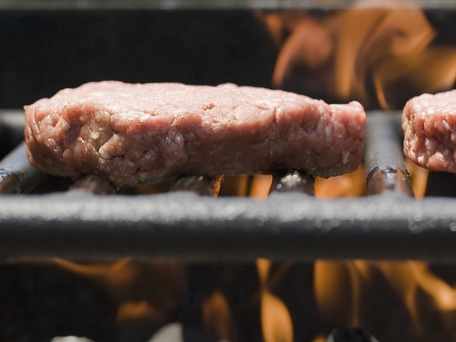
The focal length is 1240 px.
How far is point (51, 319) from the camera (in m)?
0.52
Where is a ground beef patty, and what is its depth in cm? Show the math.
Position in the image: (188, 132)
Endpoints: (25, 130), (361, 134)
Size in the image = √((361 − 25)² + (134 − 130)²) = 336 px
Real size ≈ 10.1 cm
Depth = focal length × real size ÷ size in the image = 1240 × 10.1 ÷ 336 = 37.3 cm
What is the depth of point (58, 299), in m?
0.52
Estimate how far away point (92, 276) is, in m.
0.51
